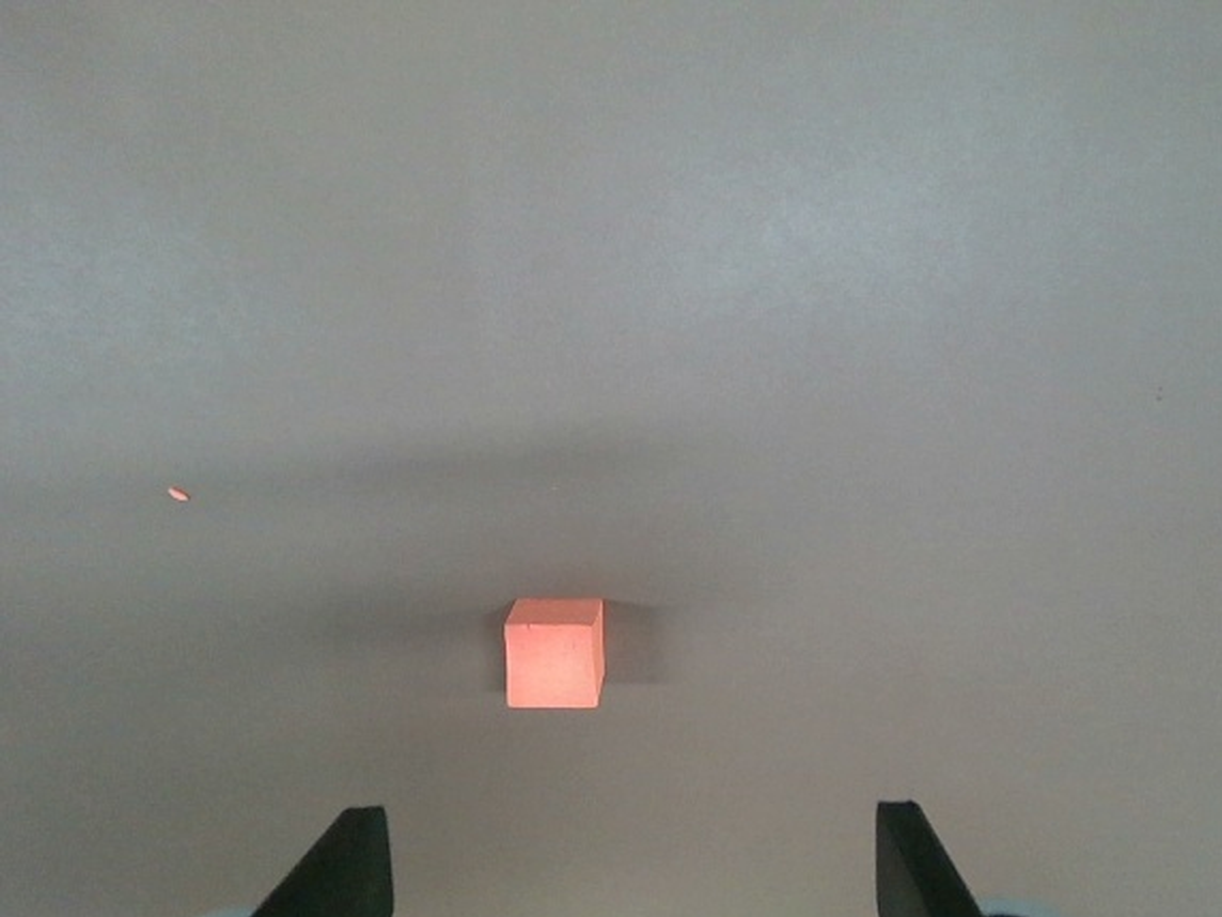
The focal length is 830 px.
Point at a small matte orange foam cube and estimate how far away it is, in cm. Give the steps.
Position in the image: (552, 635)
Edge pixels: (554, 599), (554, 706)
Apparent size = 706 - 599 = 107 px
True size ≈ 7.7 cm
Distance from the camera = focal length × true size / apparent size = 830 × 7.7 / 107 = 59.7 cm
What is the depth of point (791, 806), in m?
0.654
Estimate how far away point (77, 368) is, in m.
0.574
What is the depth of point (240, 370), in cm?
57.6
